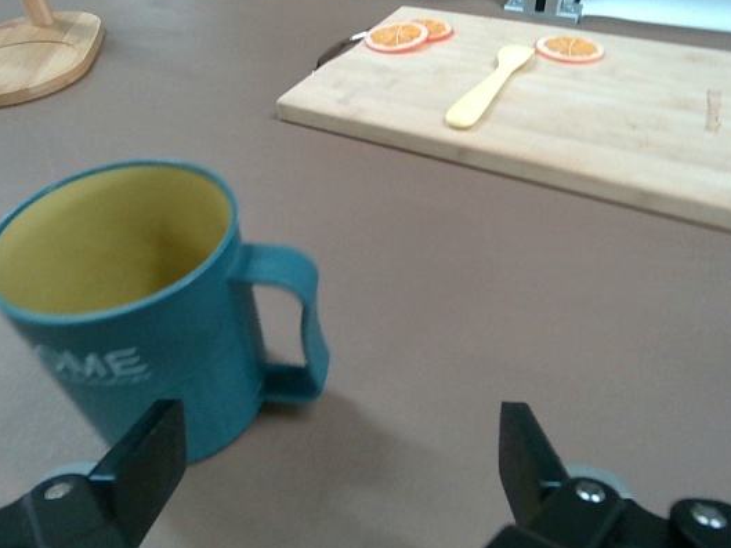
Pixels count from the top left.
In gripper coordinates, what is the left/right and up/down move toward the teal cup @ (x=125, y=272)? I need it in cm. You'd move 9.9 cm to the left and 3.8 cm up.
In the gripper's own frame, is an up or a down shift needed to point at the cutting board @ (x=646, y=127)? It's up in the gripper's frame.
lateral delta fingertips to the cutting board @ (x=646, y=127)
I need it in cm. Roughly 19.8 cm to the right.
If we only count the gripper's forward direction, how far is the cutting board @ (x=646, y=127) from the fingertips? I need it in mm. Looks like 218 mm.
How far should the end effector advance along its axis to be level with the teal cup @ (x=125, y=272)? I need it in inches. 2.8 in from the fingertips.
